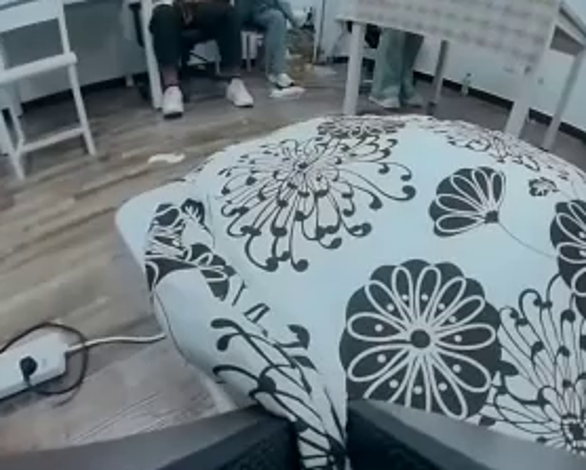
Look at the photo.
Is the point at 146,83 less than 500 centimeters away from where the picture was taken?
yes
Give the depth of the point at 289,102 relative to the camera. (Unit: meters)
2.107
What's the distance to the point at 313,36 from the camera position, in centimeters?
308.6
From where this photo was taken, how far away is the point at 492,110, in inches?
94.8
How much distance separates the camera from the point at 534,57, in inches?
34.0
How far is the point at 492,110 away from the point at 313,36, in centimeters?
197.1
